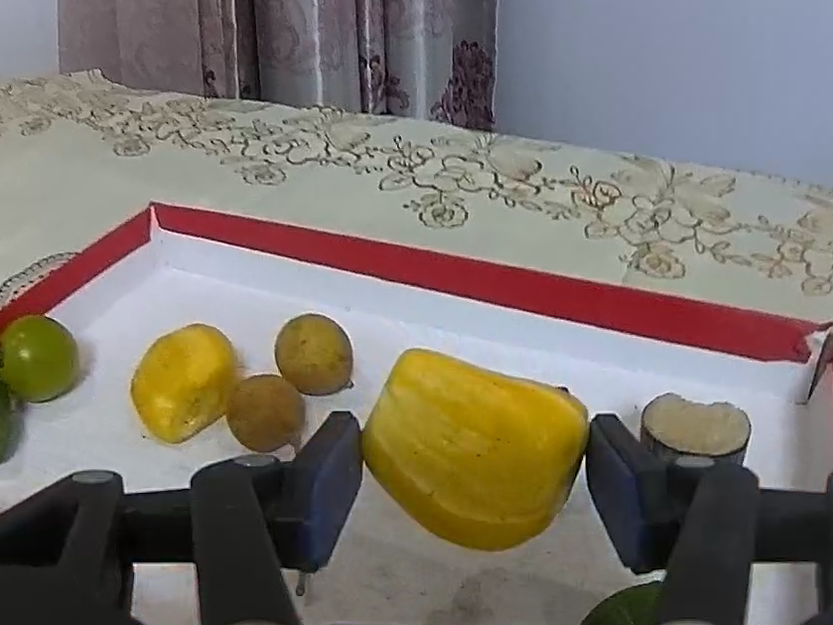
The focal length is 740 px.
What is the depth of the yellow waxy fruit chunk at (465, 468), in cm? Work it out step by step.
Real size: about 3.3 cm
Opposite edges: (444, 540), (494, 371)
Size in the image = sqrt((494 - 444)^2 + (540 - 371)^2) = 176 px
Depth = focal length * real size / size in the image = 740 * 3.3 / 176 = 13.9 cm
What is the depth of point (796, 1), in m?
0.894
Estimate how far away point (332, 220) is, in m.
0.394
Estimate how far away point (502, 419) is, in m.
0.131
